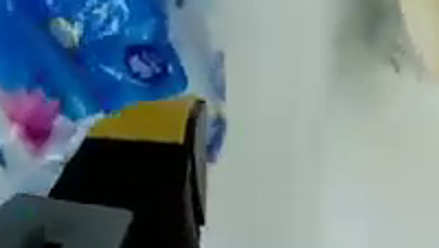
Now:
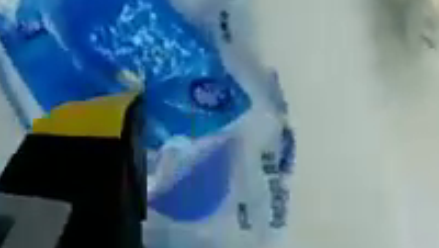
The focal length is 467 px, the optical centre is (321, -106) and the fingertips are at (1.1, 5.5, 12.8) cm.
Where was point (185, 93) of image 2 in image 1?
[120, 57]
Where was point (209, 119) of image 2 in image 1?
[138, 91]
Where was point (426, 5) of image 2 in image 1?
[401, 30]
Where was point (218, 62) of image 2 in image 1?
[163, 30]
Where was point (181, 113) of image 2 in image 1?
[110, 78]
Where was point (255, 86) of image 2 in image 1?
[196, 65]
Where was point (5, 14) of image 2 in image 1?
out of view
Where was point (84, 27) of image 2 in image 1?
out of view
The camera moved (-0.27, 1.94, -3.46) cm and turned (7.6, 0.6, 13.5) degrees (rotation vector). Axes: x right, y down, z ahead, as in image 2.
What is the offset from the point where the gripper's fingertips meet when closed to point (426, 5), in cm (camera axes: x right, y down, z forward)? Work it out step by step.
In image 1: (401, 30)
Lens distortion: small
Corrected for the turn = (401, 30) rotated by (-7.6, -0.6, -13.5) degrees = (438, 76)
Shift in y = 76 − 5 = 71 px
Pixels from centre = 76 − (-106) = 182 px
Depth = (focal length × move down − pixels from centre × move ahead) / shift = (467 × 1.94 − 182 × (-3.46)) / 71 = (905.98 − (-629.72)) / 71 = 1535.7 / 71 = 21.6 cm
Right of the camera ≈ 5.1 cm
Down from the camera ≈ 5.4 cm
From the fingertips = (right, down, depth) − fingertips = (5.1, 5.4, 21.6) − (1.1, 5.5, 12.8) = (4.0, -0.1, 8.8) cm
Would closing now pinch that exact spot? no
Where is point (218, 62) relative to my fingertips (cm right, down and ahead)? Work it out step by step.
In image 1: (163, 30)
Lens distortion: noticeable, but triangulation still works here
Corrected for the turn = (163, 30) rotated by (-7.6, -0.6, -13.5) degrees = (195, 137)
Shift in y = 137 − 62 = 75 px
Pixels from centre = 137 − (-106) = 243 px
Depth = (focal length × move down − pixels from centre × move ahead) / shift = (467 × 1.94 − 243 × (-3.46)) / 75 = (905.98 − (-840.78)) / 75 = 1746.76 / 75 = 23.3 cm
Right of the camera ≈ -5.5 cm
Down from the camera ≈ 9.0 cm
From the fingertips = (right, down, depth) − fingertips = (-5.5, 9.0, 23.3) − (1.1, 5.5, 12.8) = (-6.6, 3.5, 10.5) cm
Would closing now pinch that exact spot? no
